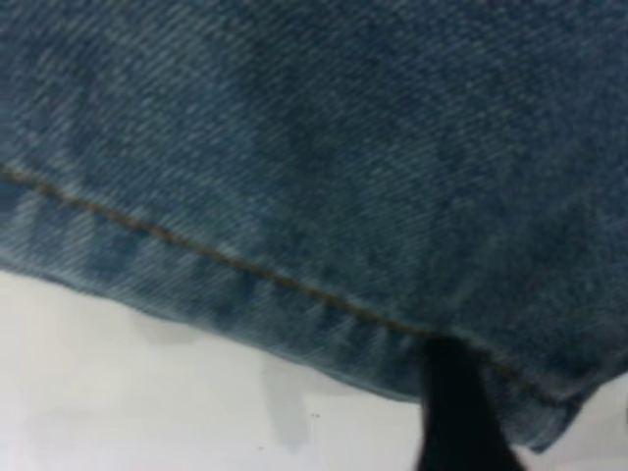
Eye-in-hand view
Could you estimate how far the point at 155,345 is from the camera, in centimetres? 12.9 cm
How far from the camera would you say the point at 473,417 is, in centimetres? 9.4 cm
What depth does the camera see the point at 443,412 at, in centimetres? 9.6 cm
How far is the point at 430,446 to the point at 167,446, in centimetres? 8.3 cm
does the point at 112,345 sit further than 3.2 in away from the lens yep
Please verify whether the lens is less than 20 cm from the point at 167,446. yep
